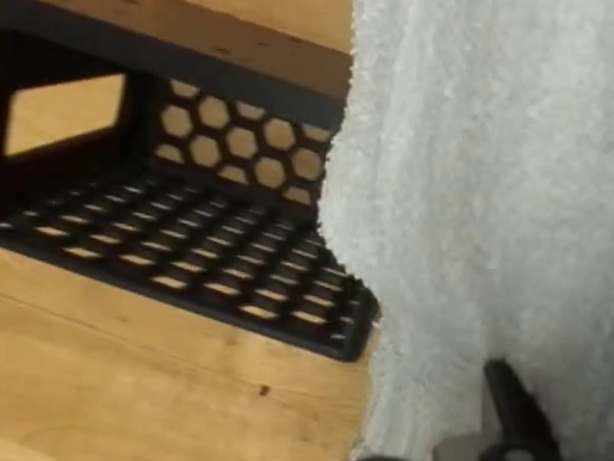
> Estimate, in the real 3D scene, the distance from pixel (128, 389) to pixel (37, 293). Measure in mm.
roughly 65 mm
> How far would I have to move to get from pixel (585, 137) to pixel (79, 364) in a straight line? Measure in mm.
roughly 359 mm
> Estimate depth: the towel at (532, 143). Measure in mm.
roughly 140 mm
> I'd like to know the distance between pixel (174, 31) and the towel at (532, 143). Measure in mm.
roughly 184 mm
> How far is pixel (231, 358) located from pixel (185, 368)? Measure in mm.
roughly 25 mm
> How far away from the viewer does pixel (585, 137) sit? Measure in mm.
roughly 137 mm
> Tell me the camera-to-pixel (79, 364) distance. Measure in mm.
roughly 449 mm
